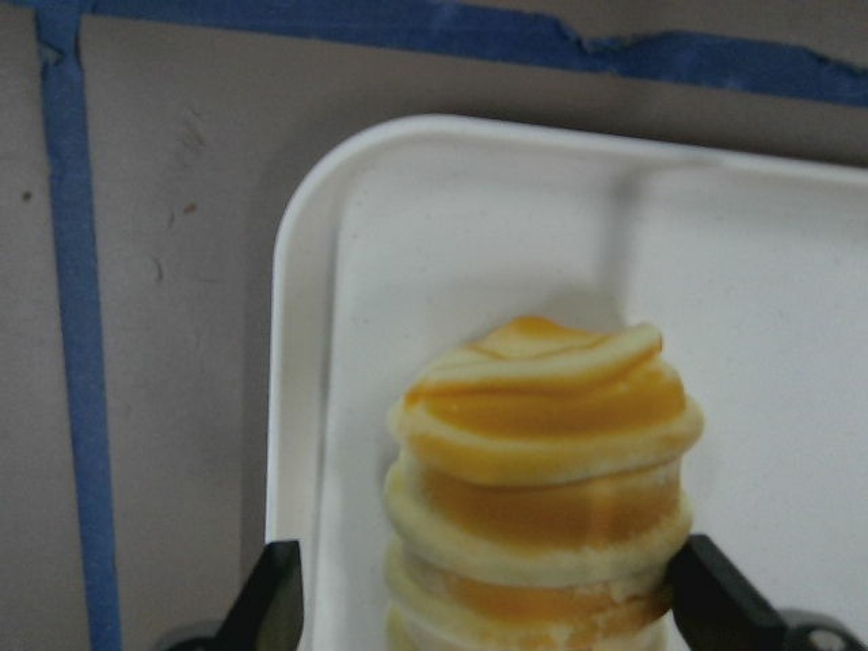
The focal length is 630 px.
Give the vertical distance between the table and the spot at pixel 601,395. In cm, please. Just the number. 2.9
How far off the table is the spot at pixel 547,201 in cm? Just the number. 0.0
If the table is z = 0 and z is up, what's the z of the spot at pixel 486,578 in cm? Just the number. 4.4
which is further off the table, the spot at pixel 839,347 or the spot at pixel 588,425 spot at pixel 588,425
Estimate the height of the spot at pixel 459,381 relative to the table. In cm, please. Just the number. 2.6
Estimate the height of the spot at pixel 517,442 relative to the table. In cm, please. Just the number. 3.5
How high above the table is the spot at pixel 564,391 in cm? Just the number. 3.0
